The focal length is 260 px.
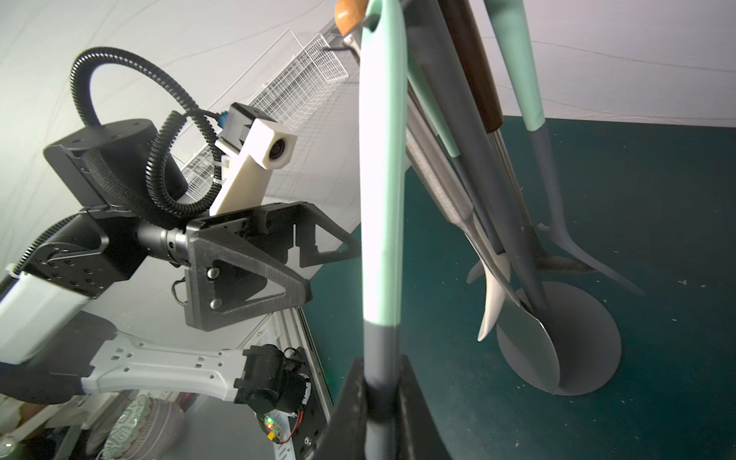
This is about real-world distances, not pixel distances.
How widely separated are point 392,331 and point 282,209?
0.20m

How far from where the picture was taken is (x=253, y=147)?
0.21 metres

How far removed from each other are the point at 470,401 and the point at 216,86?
2.362 feet

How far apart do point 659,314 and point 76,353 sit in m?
0.72

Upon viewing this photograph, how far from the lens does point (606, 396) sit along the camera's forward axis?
28.8cm

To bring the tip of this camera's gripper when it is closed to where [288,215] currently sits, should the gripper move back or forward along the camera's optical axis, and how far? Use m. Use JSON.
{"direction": "forward", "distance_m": 0.156}

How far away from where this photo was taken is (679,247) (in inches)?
12.95

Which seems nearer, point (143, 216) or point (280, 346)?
point (143, 216)

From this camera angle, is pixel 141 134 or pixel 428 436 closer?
pixel 428 436

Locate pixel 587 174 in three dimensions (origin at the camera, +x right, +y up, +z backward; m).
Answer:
(0.374, 0.082, -0.460)

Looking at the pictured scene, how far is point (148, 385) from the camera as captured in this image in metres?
0.37

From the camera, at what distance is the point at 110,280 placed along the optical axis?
0.25 m

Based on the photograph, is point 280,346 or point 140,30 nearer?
point 140,30

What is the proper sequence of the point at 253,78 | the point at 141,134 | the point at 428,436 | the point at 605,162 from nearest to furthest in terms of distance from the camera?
the point at 428,436
the point at 141,134
the point at 605,162
the point at 253,78

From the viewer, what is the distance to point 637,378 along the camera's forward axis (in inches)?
11.15

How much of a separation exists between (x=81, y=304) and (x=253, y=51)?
0.52 meters

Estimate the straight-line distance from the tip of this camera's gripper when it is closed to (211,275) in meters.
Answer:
0.14

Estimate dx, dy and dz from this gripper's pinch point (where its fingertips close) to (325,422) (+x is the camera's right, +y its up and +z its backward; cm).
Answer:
(-9.2, -27.5, -36.0)

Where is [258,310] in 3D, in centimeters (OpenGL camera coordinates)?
(-8.4, -5.7, -18.3)

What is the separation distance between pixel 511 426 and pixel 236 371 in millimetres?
411

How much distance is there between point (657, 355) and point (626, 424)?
0.08 meters

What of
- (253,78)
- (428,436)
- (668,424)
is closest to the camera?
(428,436)

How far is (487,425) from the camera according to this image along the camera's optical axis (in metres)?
0.33

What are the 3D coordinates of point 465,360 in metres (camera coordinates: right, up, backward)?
(0.134, -0.194, -0.394)

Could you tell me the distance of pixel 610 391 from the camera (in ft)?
0.95

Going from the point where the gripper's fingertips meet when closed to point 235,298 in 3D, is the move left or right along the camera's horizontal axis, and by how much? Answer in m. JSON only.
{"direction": "left", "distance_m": 0.107}

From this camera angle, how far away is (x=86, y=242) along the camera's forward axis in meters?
0.23
